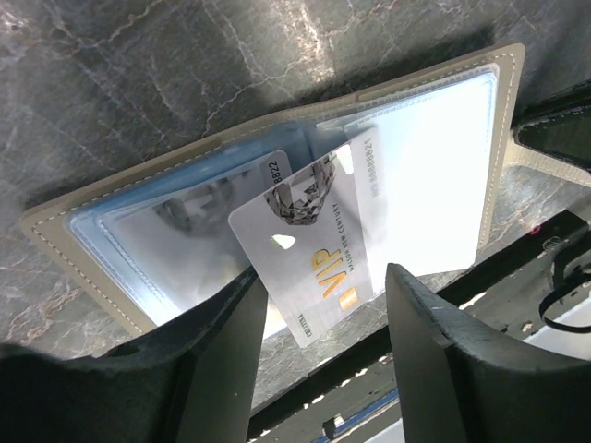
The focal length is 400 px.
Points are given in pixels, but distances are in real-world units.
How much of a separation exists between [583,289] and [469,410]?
0.289 meters

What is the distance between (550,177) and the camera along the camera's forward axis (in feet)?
0.627

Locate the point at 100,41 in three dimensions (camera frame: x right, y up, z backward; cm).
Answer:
(-4.5, 4.2, -9.7)

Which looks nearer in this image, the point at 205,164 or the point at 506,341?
the point at 506,341

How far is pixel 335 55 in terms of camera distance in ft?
0.383

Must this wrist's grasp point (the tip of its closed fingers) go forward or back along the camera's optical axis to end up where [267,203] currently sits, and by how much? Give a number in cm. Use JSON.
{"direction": "back", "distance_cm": 2.7}

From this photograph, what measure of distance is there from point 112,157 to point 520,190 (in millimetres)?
178

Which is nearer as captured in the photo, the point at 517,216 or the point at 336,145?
the point at 336,145

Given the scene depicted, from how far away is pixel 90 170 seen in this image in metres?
0.116

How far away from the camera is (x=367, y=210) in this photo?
0.472 feet

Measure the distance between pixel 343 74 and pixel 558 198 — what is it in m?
0.158

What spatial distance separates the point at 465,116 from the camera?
12.8 centimetres

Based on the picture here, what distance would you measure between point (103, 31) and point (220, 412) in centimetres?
9.0

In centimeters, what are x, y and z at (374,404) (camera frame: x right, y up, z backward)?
(6.0, -13.8, -29.6)

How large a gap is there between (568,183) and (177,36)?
202 mm

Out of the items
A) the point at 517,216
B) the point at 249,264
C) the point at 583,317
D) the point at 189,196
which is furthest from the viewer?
the point at 583,317

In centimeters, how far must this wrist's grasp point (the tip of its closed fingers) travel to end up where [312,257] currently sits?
0.9

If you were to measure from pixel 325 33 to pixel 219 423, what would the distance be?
0.102m

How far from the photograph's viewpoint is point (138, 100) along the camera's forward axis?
0.354ft

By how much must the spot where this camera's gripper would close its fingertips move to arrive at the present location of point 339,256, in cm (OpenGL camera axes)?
(0.5, 0.6, -0.1)

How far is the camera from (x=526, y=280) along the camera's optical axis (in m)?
0.255

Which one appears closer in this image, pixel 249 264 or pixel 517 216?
pixel 249 264

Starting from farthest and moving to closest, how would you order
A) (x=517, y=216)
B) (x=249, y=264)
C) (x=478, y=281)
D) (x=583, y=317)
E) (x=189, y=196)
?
(x=583, y=317) > (x=478, y=281) > (x=517, y=216) > (x=249, y=264) > (x=189, y=196)

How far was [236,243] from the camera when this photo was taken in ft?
0.440

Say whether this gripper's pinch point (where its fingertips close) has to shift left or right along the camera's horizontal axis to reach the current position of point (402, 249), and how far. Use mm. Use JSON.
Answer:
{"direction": "right", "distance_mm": 34}

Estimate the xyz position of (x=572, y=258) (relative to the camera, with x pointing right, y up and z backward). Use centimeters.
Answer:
(18.0, -2.4, -24.3)

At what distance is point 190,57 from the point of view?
0.105 meters
